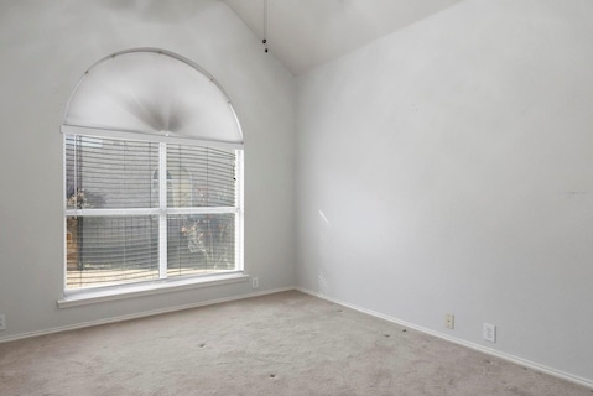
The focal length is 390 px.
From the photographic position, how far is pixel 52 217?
10.5 ft

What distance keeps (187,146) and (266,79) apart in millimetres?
1289

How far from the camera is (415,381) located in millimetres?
2495

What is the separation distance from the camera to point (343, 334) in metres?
3.30

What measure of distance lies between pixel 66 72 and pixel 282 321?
2.94 metres

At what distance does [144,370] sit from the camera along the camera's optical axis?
8.36 ft

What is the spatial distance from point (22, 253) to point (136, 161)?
49.2 inches

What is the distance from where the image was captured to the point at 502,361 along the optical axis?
2.82 m

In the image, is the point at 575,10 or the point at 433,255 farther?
the point at 433,255

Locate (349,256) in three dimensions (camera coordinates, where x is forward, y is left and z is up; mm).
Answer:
(4117, -554, -621)

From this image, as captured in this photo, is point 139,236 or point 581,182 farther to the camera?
point 139,236

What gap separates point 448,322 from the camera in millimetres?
3238

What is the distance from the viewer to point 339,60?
4202 millimetres

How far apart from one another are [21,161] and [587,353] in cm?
429

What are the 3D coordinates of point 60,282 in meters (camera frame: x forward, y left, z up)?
(3.24, 2.05, -0.73)

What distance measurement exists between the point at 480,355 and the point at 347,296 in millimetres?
1469

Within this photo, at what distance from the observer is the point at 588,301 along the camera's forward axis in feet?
8.22

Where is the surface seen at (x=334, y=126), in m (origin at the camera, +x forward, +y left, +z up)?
(4.30, -0.42, 0.79)

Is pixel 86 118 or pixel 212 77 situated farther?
pixel 212 77

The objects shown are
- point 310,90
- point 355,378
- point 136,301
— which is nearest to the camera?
point 355,378

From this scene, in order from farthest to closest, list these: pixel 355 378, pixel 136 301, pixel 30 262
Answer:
1. pixel 136 301
2. pixel 30 262
3. pixel 355 378

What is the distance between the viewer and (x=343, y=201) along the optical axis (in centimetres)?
419

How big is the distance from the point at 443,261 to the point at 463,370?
883 mm
